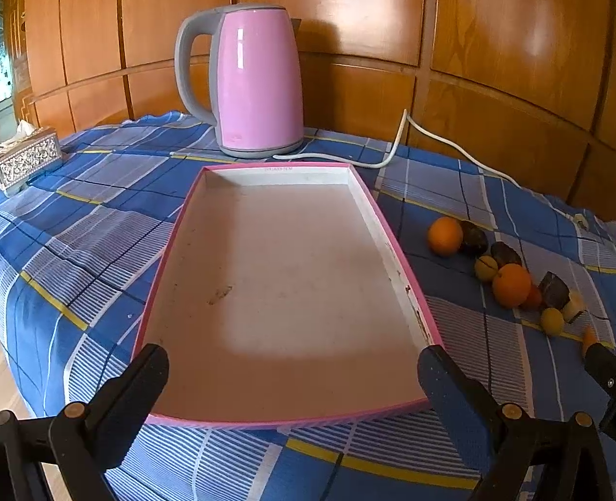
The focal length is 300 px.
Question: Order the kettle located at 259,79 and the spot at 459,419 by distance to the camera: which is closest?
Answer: the spot at 459,419

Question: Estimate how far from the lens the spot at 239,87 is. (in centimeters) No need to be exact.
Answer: It's 37 centimeters away.

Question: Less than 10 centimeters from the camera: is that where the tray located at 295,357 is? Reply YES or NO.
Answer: NO

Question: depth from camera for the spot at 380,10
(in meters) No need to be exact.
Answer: 0.39 meters.

